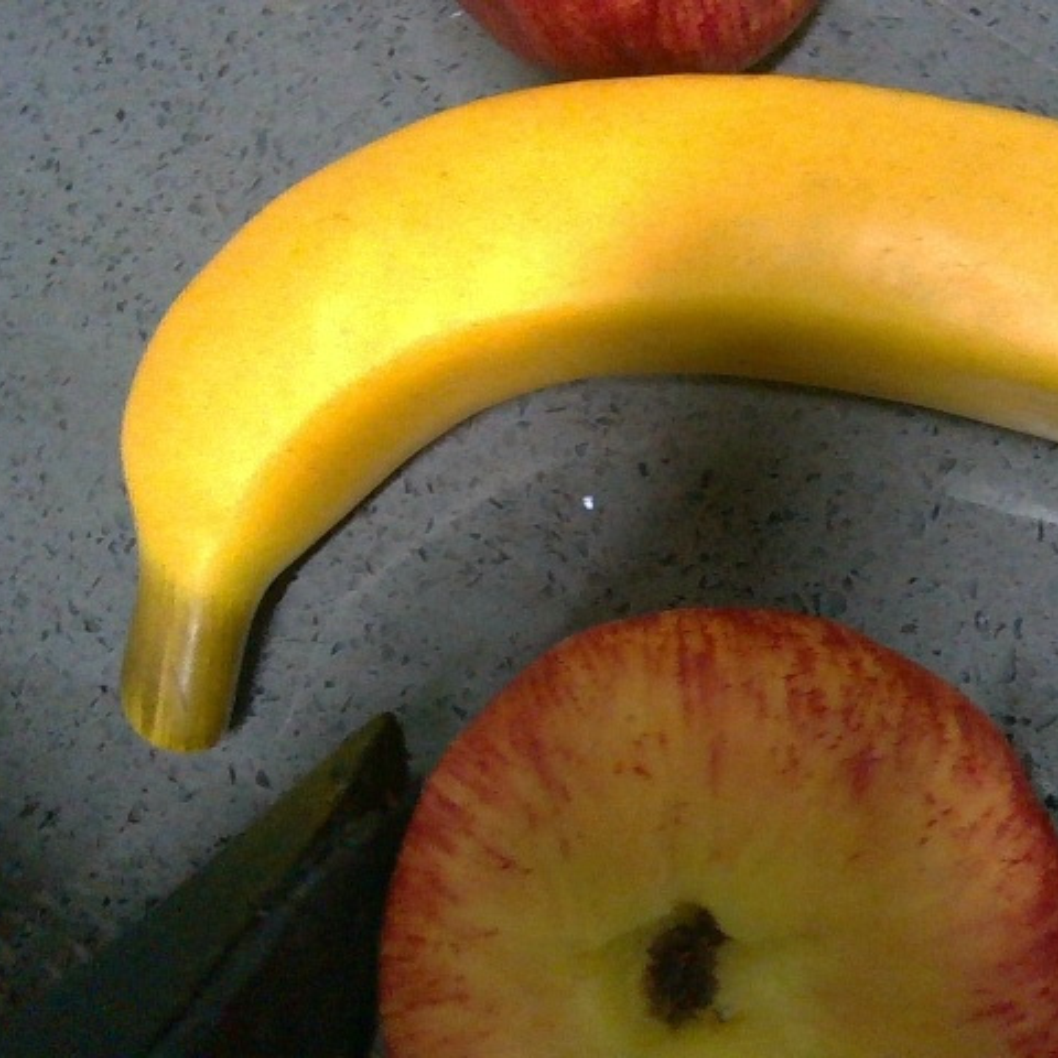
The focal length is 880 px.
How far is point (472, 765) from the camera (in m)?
0.076
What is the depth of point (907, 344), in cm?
11.0
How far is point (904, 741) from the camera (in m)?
0.070
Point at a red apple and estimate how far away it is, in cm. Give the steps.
Location: (732, 880)
Edge pixels: (408, 833), (1054, 833)
Size in the image = 1054 - 408 = 646 px
True size ~ 5.5 cm
Distance = focal length * true size / size in the image = 880 * 5.5 / 646 = 7.5 cm
